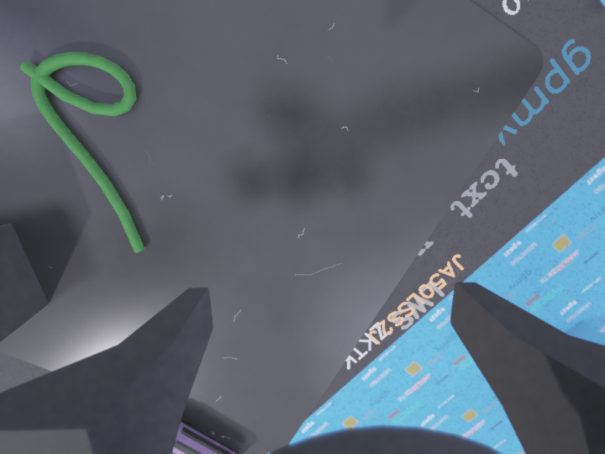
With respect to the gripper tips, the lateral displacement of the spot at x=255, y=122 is 4 cm left.
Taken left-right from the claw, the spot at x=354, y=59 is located 2 cm right.
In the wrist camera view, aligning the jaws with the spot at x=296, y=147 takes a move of 1 cm left and 5 cm up.
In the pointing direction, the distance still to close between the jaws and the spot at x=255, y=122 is 10 cm.
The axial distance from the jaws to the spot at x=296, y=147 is 10 cm.
